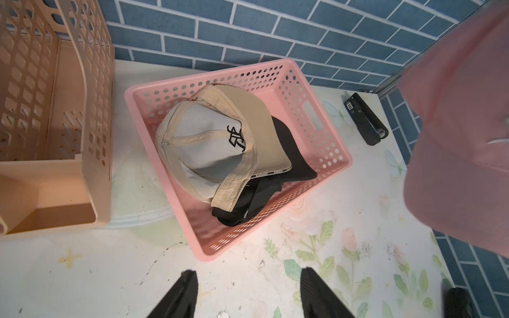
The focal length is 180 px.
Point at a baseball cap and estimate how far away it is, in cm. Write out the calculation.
Position in the image: (218, 145)
Opposite edges: (190, 100), (247, 181)
Size in pixels = √((247 − 190)² + (181 − 100)²) = 99 px
Real size ≈ 16.3 cm
Depth = focal length × real size / size in pixels = 180 × 16.3 / 99 = 29.6 cm
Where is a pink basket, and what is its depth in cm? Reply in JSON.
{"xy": [274, 80], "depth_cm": 43.3}
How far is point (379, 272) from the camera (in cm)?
41.3
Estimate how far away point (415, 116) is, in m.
0.564
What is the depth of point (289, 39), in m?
0.404
